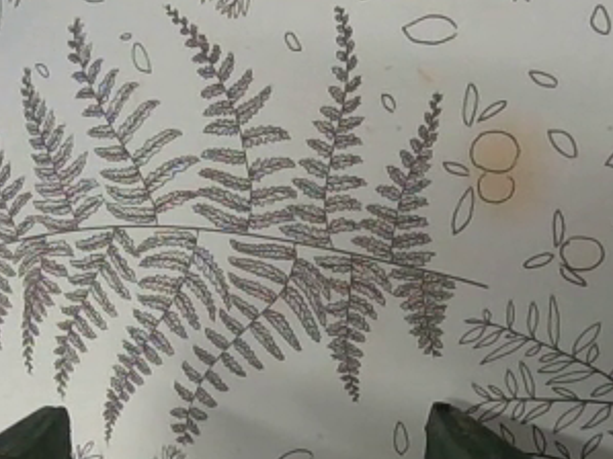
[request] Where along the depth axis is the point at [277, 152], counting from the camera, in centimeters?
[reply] 17.2
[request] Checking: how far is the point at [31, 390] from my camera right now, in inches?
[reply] 8.0
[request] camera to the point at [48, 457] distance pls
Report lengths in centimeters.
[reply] 12.7
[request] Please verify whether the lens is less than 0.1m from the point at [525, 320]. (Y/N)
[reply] N
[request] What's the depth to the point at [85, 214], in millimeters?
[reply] 196
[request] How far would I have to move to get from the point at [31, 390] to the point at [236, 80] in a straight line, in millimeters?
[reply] 96
